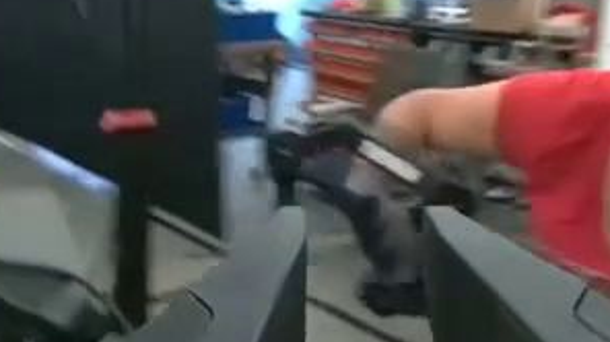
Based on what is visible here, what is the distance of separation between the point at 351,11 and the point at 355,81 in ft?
1.471

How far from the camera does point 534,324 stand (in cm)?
6.7

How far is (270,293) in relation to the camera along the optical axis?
73 millimetres

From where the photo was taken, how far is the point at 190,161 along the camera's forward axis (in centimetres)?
359.2

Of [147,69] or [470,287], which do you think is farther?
[147,69]

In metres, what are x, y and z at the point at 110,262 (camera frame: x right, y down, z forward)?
(-0.237, 0.111, 0.827)

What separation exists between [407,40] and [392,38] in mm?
116

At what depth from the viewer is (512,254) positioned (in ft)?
0.281

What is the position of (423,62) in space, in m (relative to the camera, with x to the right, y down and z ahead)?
(0.623, -0.572, 3.485)

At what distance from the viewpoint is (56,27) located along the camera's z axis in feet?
12.271

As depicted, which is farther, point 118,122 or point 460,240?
point 118,122

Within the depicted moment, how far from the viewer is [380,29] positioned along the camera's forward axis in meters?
3.981

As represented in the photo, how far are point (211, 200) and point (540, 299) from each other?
3583mm

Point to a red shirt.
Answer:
(571,167)

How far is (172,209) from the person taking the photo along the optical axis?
3.663m

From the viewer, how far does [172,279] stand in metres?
3.237

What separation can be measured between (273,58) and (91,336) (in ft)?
13.267
